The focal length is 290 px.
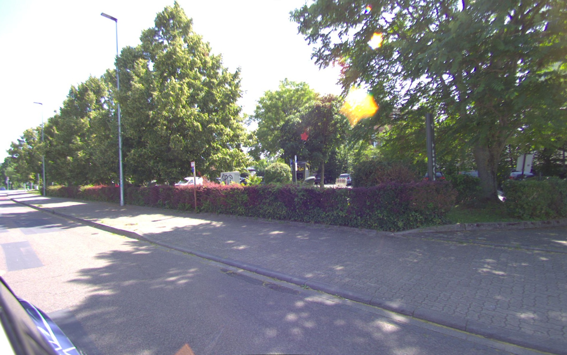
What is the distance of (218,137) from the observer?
16.5m

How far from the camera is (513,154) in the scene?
399 inches

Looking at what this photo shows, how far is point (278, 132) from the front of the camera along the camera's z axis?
27101 millimetres

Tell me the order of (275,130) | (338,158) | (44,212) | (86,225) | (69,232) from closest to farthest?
(69,232)
(86,225)
(44,212)
(275,130)
(338,158)

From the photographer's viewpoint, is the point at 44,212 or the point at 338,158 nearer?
the point at 44,212

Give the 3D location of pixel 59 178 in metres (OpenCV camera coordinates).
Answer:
(-25.08, 0.21, 33.66)

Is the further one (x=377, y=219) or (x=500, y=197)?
(x=500, y=197)

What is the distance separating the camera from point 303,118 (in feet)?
81.5

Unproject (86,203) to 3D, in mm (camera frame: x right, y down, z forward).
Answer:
(-12933, 1760, 19820)

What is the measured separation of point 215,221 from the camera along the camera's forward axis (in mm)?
9844

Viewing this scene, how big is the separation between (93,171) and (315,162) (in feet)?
61.0

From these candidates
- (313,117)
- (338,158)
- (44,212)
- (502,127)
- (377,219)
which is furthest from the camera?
(338,158)

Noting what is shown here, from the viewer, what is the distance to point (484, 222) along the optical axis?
7.24m

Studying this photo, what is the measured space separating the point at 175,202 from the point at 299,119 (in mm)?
13743

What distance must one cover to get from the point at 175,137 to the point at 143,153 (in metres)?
1.65

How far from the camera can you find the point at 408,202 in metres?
6.80

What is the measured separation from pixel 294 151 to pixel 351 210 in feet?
53.9

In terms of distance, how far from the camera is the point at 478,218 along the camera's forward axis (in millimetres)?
8076

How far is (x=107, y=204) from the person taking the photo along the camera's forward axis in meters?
17.8

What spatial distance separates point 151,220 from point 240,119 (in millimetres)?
11290

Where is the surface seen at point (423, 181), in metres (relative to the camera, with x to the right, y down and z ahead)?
(3.50, 0.12, 7.13)

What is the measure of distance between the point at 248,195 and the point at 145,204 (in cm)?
789

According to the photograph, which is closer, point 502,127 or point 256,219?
point 502,127
